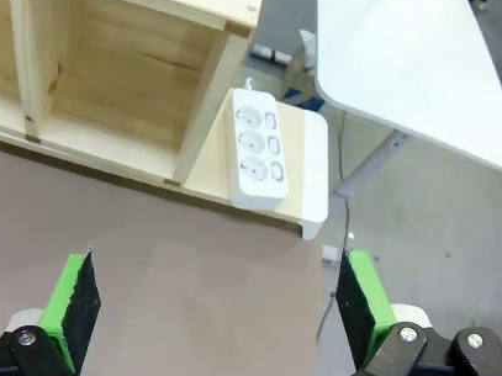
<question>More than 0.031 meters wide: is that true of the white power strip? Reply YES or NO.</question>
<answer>YES</answer>
